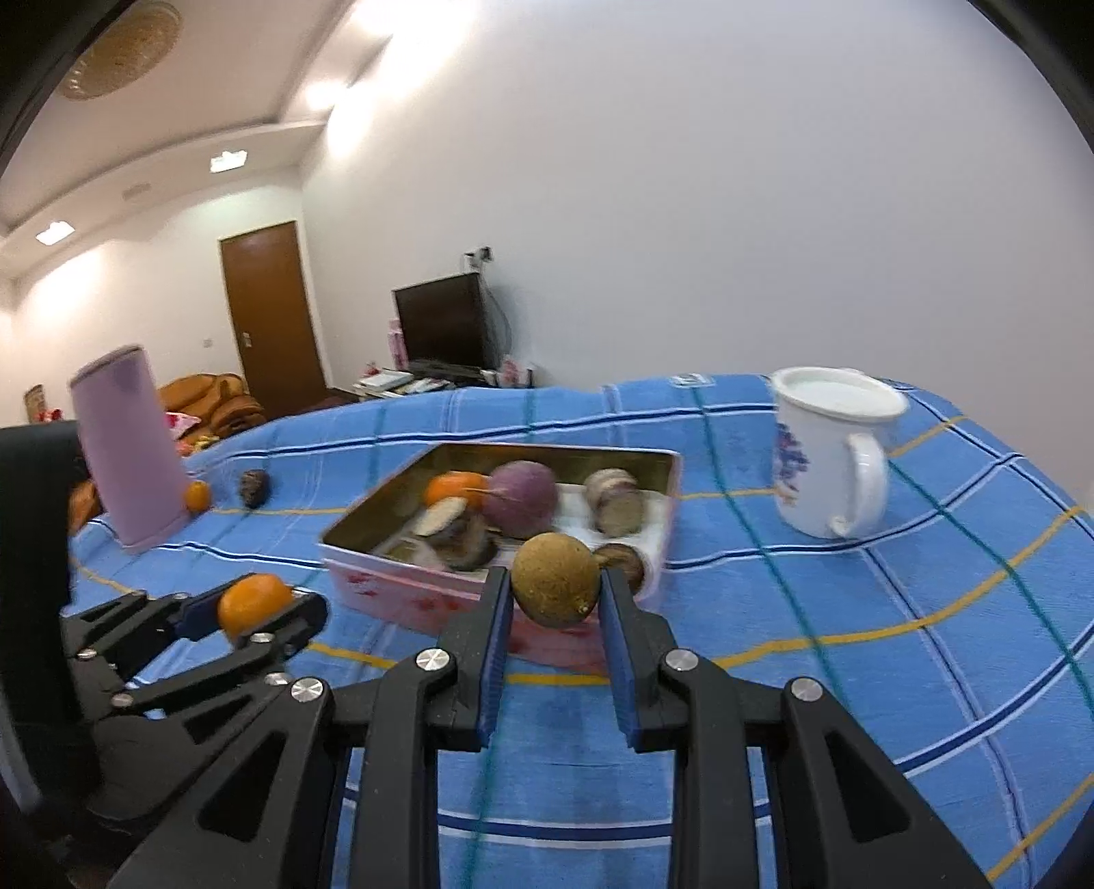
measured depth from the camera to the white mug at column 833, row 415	197 millimeters.
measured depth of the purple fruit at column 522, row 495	260 millimeters.
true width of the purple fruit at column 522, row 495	44 millimeters.
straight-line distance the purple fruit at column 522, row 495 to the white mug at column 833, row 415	194 millimeters.
